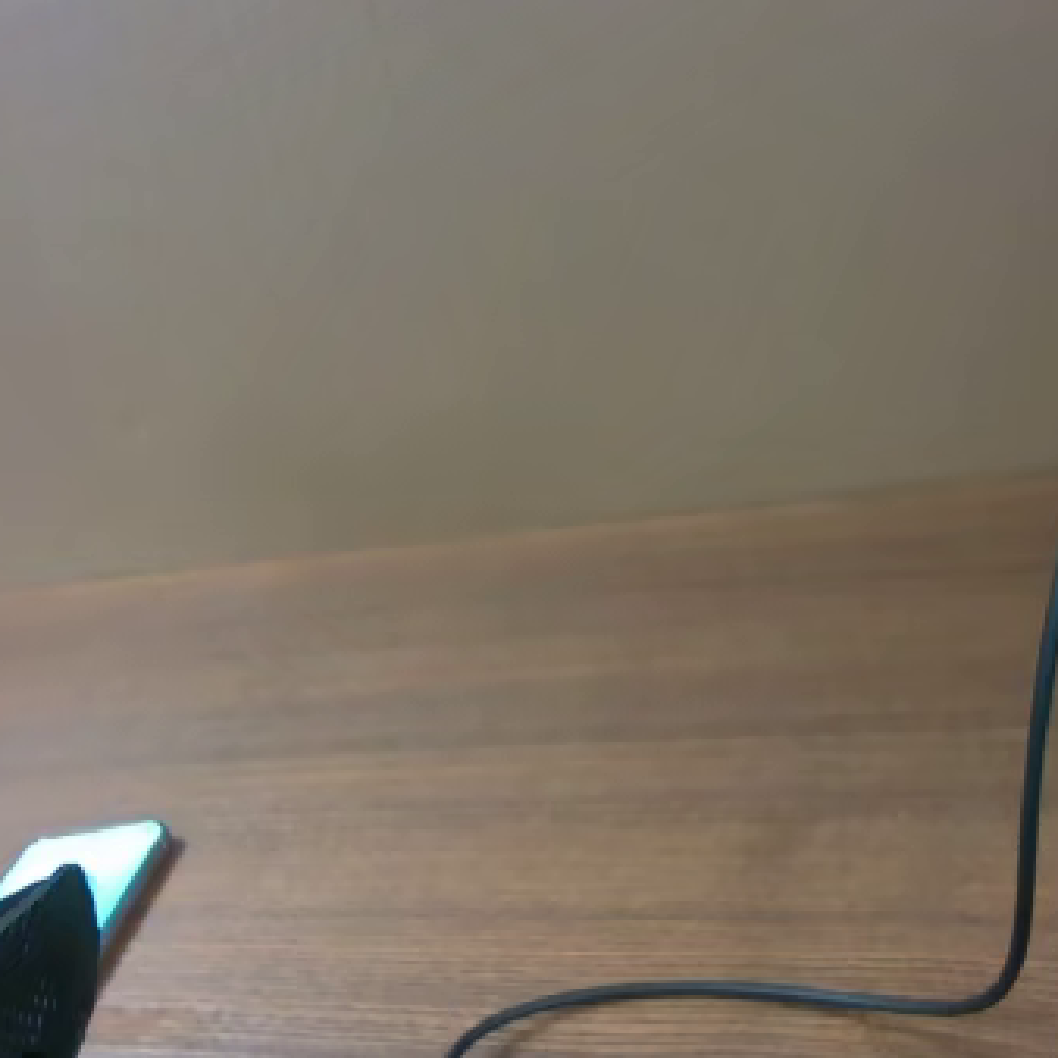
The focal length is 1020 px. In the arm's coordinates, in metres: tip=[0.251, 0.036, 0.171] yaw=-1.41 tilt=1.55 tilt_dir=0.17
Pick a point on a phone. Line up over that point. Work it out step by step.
Phone: pixel (120, 849)
Where the gripper would land: below the image
Offset right in the image: about -0.236 m
Offset up in the image: about 0.257 m
Image right, in the arm's axes = (cos(yaw), sin(yaw)) = (cos(-1.41), sin(-1.41)) = (0.160, -0.987)
Image up, in the arm's axes = (-sin(yaw), cos(yaw)) = (0.987, 0.160)
Move = offset right * image right + offset up * image up = -0.236 * (0.160, -0.987) + 0.257 * (0.987, 0.160) = (0.216, 0.274) m
New position = tip + move = (0.251, 0.036) + (0.216, 0.274) = (0.467, 0.310) m
Distance to move = sqrt(0.216^2 + 0.274^2) = 0.349 m
Lined up before moving (within 0.02 m)? 0.349 >= 0.02, so no
